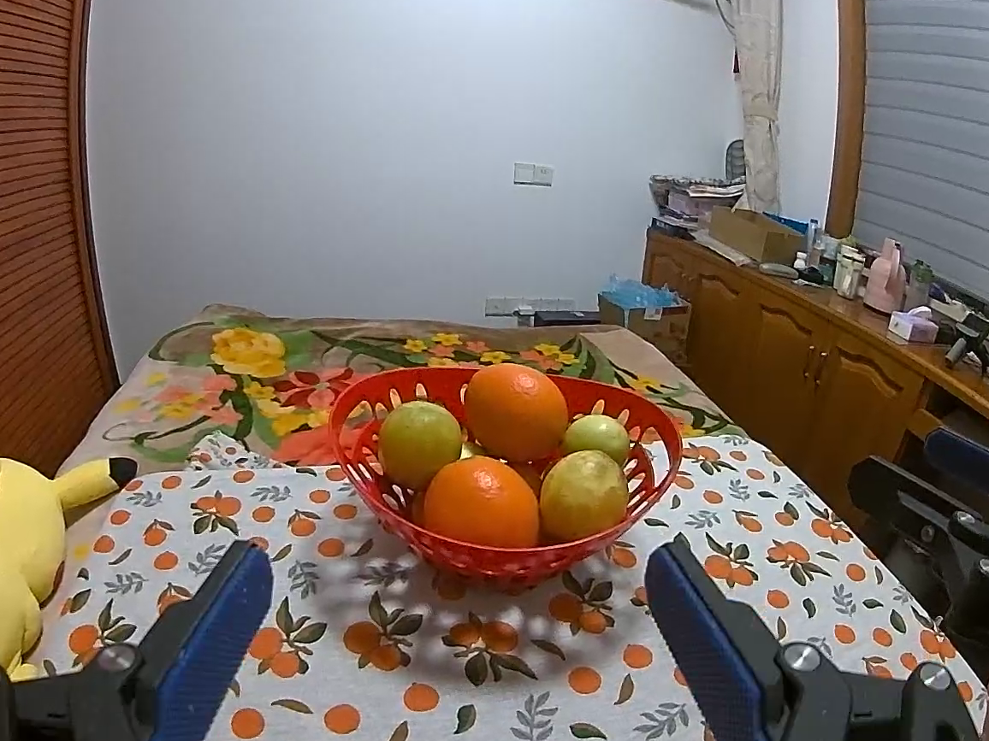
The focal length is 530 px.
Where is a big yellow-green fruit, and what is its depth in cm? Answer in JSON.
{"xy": [586, 486], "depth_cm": 32.2}
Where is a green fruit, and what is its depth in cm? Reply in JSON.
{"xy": [591, 432], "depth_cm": 37.9}
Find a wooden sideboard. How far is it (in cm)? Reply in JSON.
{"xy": [805, 367], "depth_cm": 137.9}
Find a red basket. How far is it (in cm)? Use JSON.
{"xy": [510, 567], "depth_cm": 29.4}
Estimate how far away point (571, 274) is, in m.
2.325
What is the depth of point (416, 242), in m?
2.143
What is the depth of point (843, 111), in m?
1.351
